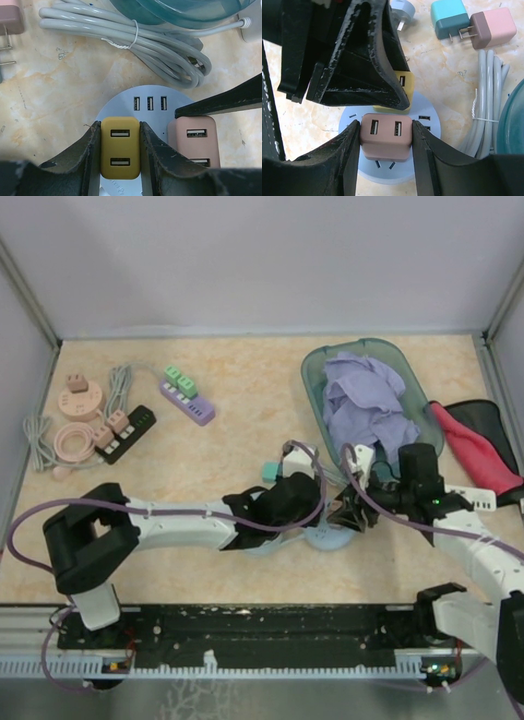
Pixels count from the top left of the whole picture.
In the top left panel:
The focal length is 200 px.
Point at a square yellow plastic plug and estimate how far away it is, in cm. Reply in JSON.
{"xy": [119, 148], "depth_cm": 12.7}
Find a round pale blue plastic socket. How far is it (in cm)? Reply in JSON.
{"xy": [178, 99], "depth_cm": 17.9}
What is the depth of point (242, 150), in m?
0.254
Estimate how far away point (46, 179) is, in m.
0.041
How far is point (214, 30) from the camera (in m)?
0.240
